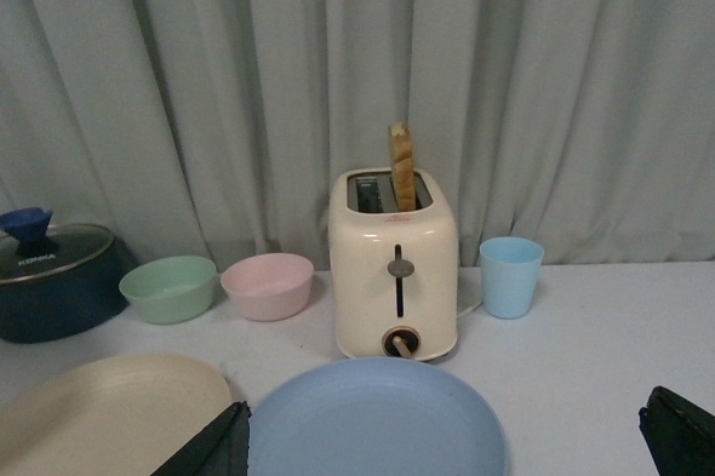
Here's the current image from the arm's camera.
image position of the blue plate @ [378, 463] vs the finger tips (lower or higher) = lower
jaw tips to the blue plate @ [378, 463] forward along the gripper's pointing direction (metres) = 0.206
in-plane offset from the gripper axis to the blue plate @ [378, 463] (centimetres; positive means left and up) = 1.7, -25.6
